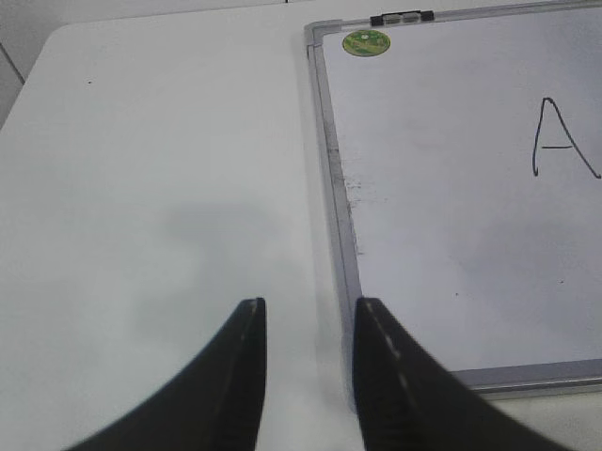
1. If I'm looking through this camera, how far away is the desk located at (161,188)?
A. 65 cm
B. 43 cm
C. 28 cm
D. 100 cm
B
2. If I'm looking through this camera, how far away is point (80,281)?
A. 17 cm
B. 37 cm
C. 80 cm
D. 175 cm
B
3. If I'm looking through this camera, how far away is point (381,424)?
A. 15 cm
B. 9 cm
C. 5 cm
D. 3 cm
B
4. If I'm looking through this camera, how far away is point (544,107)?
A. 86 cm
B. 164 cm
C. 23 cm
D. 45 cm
D
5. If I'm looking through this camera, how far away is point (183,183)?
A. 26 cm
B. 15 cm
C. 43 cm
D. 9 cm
C
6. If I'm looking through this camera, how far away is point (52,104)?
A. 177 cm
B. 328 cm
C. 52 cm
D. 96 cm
C
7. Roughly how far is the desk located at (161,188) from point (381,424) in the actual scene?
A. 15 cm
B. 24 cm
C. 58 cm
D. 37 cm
D
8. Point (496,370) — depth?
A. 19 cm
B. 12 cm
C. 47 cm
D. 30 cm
D
